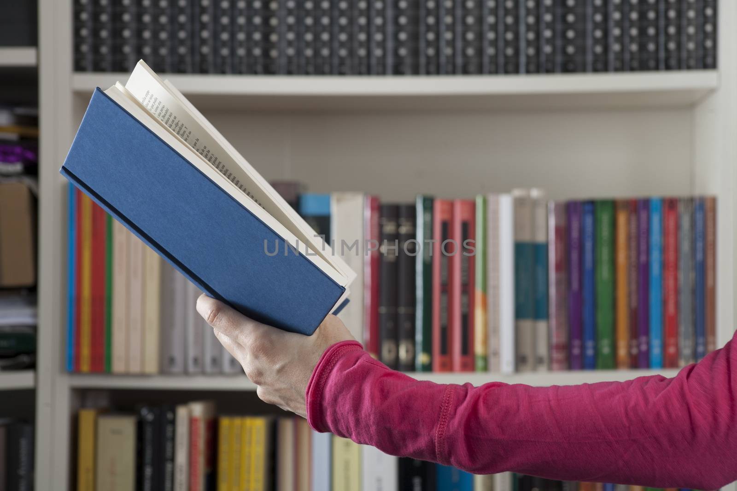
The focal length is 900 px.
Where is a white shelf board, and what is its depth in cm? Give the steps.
Position in the image: (435, 92)
Opposite edges: (77, 92), (713, 88)
Size in pixels = √((713 − 77)² + (92 − 88)²) = 636 px
True size ≈ 71.6 cm
Depth = focal length × true size / size in pixels = 900 × 71.6 / 636 = 101.3 cm
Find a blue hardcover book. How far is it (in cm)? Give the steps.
Position in the image: (202, 205)
Opposite edges: (89, 104), (326, 314)
Size in pixels = √((326 − 89)² + (314 − 104)²) = 317 px
True size ≈ 22.8 cm
Depth = focal length × true size / size in pixels = 900 × 22.8 / 317 = 64.7 cm
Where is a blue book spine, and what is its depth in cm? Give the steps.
Position in the image: (71, 281)
Opposite edges: (69, 371), (72, 184)
Size in pixels = √((72 − 69)² + (371 − 184)²) = 187 px
True size ≈ 20.9 cm
Depth = focal length × true size / size in pixels = 900 × 20.9 / 187 = 100.6 cm
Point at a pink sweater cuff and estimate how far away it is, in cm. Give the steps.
Position in the image: (322, 380)
Opposite edges: (308, 423), (341, 341)
Size in pixels = √((341 − 308)² + (423 − 341)²) = 88 px
True size ≈ 6.5 cm
Depth = focal length × true size / size in pixels = 900 × 6.5 / 88 = 66.5 cm
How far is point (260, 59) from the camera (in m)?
1.02
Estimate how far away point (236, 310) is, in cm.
68.3
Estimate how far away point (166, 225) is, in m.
0.66
